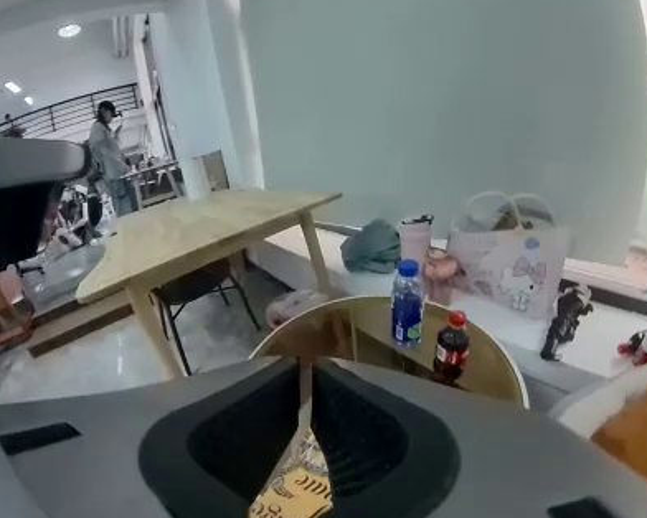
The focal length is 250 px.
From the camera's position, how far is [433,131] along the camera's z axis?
2.334 feet

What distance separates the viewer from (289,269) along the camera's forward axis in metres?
1.439

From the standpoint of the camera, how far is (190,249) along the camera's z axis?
1.779ft

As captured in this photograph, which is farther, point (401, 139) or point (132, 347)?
point (132, 347)

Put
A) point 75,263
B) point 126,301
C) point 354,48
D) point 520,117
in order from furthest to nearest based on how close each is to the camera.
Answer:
point 75,263, point 126,301, point 354,48, point 520,117

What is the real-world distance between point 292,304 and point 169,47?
9.003 feet

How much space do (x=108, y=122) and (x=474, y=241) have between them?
305.6cm

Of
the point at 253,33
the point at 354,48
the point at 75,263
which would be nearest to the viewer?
the point at 354,48

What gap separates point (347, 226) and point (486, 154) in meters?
0.715

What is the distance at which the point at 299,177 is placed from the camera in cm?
134.1

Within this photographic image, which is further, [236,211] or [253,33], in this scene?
[253,33]

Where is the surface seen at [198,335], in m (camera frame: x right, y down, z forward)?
(-0.804, 0.515, 1.504)

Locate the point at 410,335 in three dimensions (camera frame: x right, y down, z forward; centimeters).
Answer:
(18.6, 16.6, 52.4)

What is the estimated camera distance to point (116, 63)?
3.129 metres

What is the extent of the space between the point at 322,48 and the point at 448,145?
66.1 centimetres

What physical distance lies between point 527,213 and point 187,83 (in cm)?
243.1

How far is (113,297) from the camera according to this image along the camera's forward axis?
5.573 feet

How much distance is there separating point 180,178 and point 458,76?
2.754 m

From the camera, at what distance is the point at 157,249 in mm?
577

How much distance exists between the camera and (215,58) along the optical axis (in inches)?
44.48

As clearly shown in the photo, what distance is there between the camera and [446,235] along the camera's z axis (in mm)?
854

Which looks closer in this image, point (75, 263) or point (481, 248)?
point (481, 248)

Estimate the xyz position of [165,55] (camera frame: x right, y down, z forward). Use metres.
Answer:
(-1.663, -2.162, 1.874)
